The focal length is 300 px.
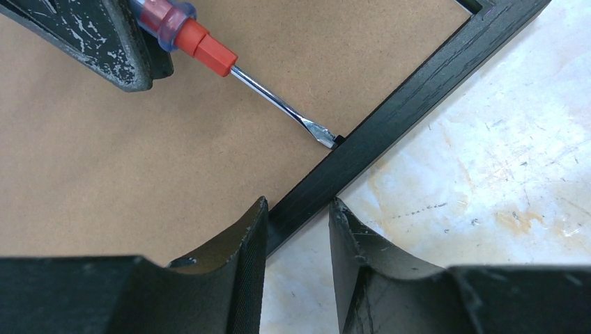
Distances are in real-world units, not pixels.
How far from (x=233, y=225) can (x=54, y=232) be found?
8.61 inches

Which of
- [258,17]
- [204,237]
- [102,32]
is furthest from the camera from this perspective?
[204,237]

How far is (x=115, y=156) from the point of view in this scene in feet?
0.664

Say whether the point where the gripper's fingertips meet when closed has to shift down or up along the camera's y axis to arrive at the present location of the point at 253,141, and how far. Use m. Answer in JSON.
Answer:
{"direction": "up", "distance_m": 0.033}

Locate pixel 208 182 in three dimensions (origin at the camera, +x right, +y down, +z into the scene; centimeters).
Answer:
(-5.3, 0.9, 17.3)

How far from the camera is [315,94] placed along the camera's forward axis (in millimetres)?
144

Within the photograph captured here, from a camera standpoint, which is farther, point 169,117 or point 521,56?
point 169,117

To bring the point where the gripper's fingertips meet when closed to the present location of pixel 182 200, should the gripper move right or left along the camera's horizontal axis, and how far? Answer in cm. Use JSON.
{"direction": "left", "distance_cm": 7.1}

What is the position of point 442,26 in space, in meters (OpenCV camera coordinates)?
(0.058, -0.058, 0.123)

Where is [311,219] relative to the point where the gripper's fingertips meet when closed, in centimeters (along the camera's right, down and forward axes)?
(0.6, 0.8, 0.7)

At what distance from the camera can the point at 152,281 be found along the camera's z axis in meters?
0.038

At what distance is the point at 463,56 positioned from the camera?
12.1 cm

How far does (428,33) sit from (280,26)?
0.070m

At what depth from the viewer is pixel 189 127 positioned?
0.577ft

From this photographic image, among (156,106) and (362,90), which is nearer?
(362,90)

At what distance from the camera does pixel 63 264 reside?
0.035 meters

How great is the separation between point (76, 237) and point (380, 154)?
0.765 ft

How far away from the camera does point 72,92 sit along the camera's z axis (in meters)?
0.218

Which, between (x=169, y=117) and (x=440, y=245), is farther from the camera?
(x=169, y=117)

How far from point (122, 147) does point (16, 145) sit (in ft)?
0.428

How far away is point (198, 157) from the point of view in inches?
6.85

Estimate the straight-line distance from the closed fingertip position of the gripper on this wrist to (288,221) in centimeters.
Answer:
1.0

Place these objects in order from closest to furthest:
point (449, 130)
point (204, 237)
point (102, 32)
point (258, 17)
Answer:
point (102, 32)
point (449, 130)
point (258, 17)
point (204, 237)

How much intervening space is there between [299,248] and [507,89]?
0.393 ft

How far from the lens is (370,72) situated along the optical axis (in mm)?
134

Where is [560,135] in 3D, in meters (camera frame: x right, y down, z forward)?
(0.101, -0.012, 0.116)

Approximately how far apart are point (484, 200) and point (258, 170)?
0.106m
